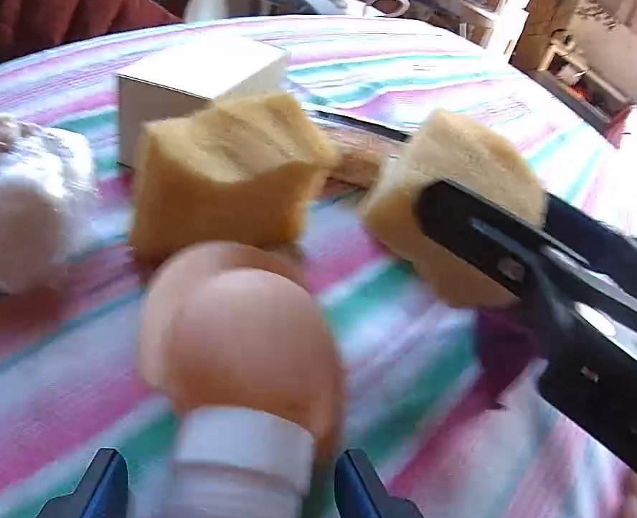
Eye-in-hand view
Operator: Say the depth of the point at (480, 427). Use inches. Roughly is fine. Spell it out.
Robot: Six inches
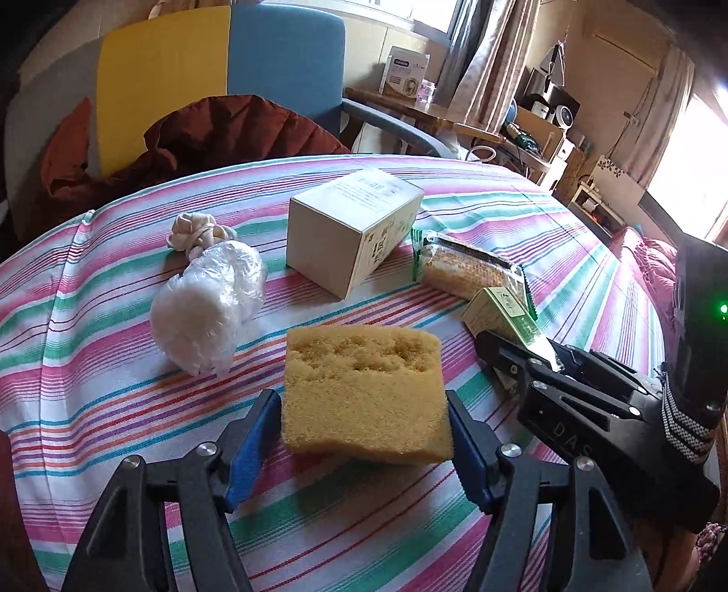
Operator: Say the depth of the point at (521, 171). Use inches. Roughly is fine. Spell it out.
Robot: Fifty-four inches
